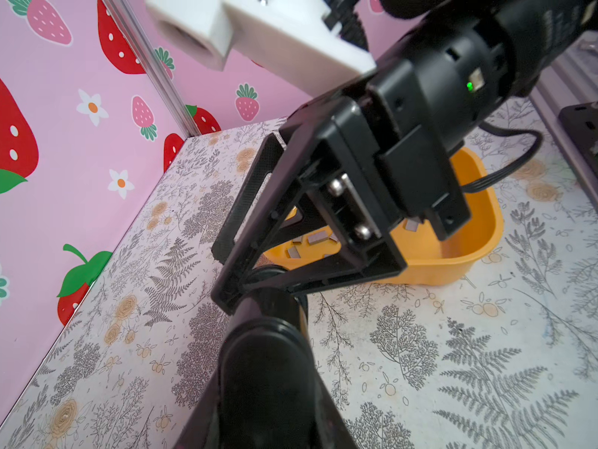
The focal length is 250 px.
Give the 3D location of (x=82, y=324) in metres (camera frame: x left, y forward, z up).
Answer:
(0.369, 0.375, -0.159)

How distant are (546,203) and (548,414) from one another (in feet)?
0.685

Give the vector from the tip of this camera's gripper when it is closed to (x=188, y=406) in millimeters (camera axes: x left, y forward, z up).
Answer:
(114, 175, -141)

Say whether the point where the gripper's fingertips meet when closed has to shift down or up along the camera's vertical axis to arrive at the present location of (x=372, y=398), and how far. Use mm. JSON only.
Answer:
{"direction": "down", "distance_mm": 98}

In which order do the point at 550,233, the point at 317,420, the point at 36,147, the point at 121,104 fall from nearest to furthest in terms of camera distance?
the point at 317,420, the point at 550,233, the point at 36,147, the point at 121,104

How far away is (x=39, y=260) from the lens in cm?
37.7

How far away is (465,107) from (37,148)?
1.950 feet

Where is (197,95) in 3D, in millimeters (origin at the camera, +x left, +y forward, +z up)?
(283, 671, 330)

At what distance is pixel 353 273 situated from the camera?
0.111 m

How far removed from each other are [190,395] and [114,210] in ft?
1.406

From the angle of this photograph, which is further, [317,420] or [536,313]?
[536,313]

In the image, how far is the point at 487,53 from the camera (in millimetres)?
116

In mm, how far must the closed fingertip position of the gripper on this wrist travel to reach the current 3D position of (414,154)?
92

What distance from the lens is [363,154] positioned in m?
0.090

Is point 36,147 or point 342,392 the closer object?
point 342,392

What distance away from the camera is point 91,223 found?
46.2 centimetres

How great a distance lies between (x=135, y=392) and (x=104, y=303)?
0.181 metres

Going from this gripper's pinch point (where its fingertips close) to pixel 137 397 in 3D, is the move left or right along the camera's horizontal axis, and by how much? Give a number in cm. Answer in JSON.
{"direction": "left", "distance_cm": 19.1}

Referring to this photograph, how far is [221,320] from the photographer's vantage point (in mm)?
322

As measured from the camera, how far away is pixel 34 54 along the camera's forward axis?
39.0 cm

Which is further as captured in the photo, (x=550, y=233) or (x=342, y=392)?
(x=550, y=233)

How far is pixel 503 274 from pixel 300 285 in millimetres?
269

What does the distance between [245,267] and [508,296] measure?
0.934ft

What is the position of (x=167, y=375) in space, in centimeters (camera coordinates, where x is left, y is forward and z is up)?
(16.8, 29.3, -18.0)

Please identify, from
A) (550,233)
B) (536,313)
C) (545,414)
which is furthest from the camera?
(550,233)

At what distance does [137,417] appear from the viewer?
26.9 cm

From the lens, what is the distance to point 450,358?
248 millimetres
